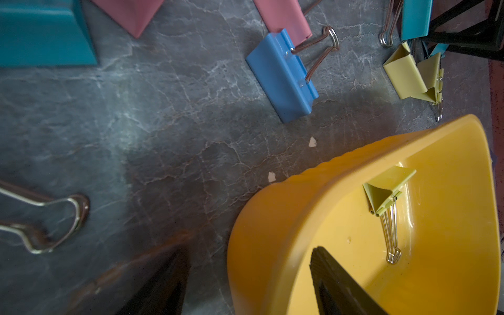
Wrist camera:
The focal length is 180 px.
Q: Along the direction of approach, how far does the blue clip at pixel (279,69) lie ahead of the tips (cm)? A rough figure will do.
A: about 6 cm
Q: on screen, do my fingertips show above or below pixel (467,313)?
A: above
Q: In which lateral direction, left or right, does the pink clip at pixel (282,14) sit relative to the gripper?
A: right
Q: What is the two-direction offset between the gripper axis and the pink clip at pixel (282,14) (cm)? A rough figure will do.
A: right by 2 cm and up by 11 cm
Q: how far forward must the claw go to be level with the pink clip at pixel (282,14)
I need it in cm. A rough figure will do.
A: about 9 cm
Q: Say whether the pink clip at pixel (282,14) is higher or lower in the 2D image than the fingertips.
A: higher
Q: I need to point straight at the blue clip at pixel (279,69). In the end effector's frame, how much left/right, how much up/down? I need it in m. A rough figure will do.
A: right by 0.02 m and up by 0.08 m
